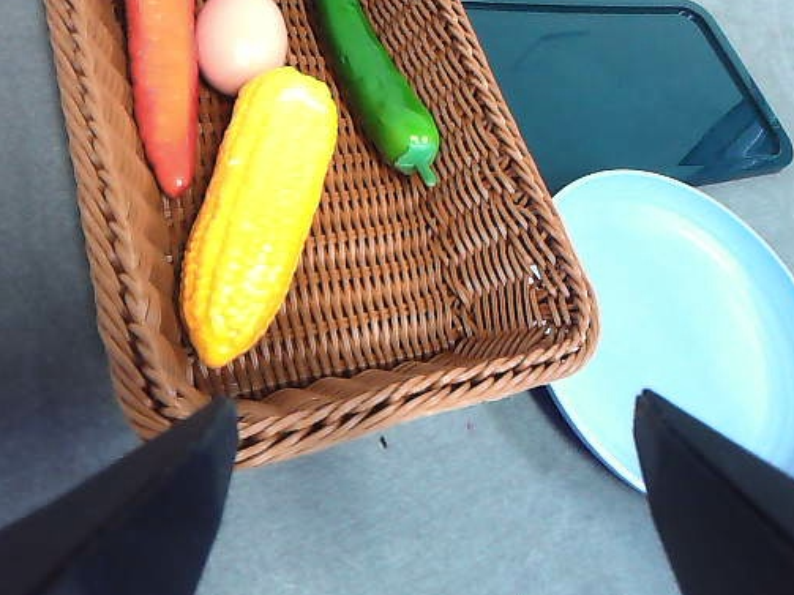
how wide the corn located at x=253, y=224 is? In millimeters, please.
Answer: Maybe 43 mm.
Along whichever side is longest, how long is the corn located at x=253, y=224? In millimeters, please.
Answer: Around 132 mm long.
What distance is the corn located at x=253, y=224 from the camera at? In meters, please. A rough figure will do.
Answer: Looks like 0.28 m.
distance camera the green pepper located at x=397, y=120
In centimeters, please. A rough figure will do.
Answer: Close to 35 cm.
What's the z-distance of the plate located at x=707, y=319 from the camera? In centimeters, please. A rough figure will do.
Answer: Roughly 43 cm from the viewpoint.
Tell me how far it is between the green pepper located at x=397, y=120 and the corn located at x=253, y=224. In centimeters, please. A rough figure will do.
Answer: roughly 10 cm
